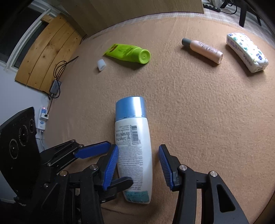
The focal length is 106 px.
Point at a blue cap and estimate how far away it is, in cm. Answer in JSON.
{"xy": [130, 107], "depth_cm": 12.6}
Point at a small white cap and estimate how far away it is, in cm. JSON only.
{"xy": [101, 64], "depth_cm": 21.8}
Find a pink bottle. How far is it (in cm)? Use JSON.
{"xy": [202, 48], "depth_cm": 10.8}
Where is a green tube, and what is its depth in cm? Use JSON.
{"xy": [127, 53], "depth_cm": 16.9}
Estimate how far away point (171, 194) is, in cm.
10.7
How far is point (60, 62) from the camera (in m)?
0.390
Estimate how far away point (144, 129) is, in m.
0.122
